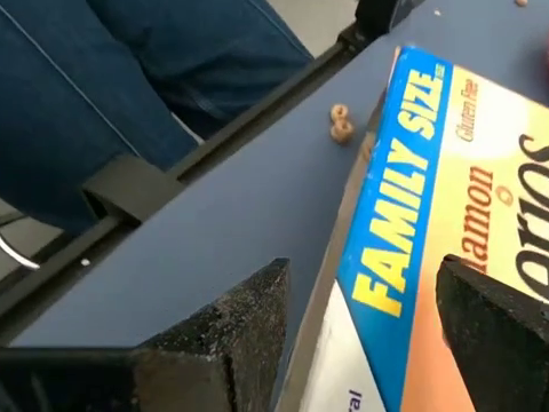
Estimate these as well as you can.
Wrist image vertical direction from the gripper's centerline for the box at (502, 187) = Up.
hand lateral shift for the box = 5.8 cm right.
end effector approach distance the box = 4.1 cm.
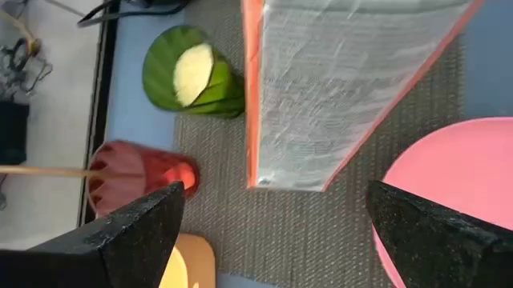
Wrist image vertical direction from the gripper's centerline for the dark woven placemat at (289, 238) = Down.
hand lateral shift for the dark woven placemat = 2.7 cm right.
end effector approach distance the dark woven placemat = 15.8 cm.
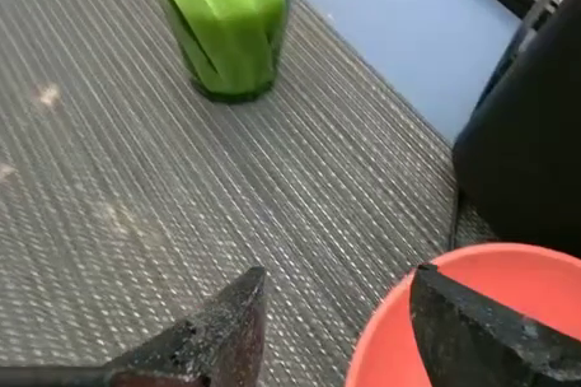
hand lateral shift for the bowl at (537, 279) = 9.3 cm right.
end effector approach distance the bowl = 5.9 cm.
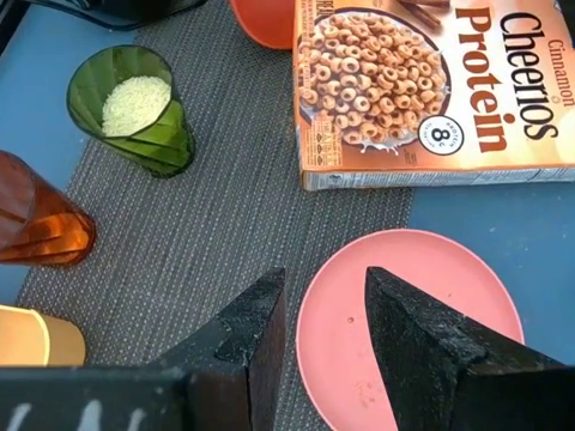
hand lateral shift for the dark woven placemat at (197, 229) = 11.3 cm left.
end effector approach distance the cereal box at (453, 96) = 28.9 cm.
